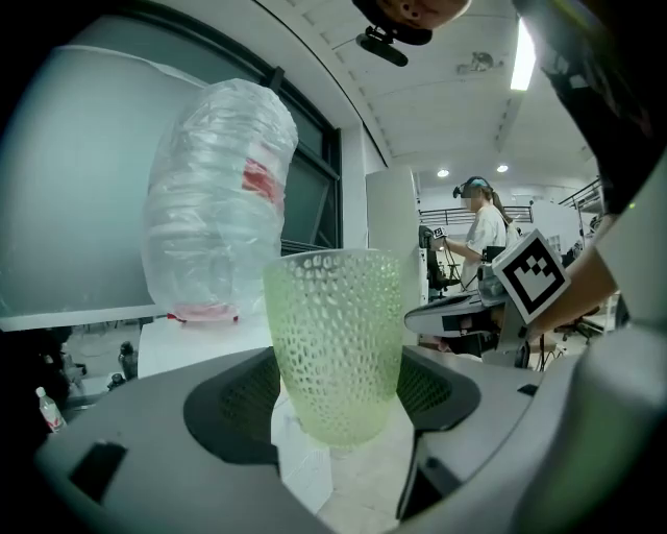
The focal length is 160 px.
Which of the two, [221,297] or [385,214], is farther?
[385,214]

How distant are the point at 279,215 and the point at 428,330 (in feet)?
0.971

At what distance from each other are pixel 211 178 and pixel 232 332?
0.744ft

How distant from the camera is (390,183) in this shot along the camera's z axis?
1.248 m

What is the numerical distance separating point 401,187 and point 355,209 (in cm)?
45.1

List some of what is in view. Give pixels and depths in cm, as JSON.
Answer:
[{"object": "cup", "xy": [336, 345], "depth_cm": 7.6}]

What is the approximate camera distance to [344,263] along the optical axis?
75 mm

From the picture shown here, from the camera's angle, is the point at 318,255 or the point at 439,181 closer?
the point at 318,255

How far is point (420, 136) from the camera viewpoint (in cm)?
175.7

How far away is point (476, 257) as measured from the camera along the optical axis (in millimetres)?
772

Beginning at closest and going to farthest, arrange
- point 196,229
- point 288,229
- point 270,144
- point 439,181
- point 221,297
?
point 196,229 < point 221,297 < point 270,144 < point 288,229 < point 439,181

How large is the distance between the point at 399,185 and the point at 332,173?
2.074 ft

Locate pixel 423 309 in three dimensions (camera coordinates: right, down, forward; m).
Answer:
(0.120, 0.056, 0.193)

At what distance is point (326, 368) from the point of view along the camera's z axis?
0.077m

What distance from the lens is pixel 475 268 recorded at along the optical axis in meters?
0.789

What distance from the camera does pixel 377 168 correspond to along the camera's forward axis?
6.097ft

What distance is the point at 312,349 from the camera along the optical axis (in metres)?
0.077

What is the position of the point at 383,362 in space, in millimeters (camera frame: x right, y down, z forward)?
(28, 56, 83)
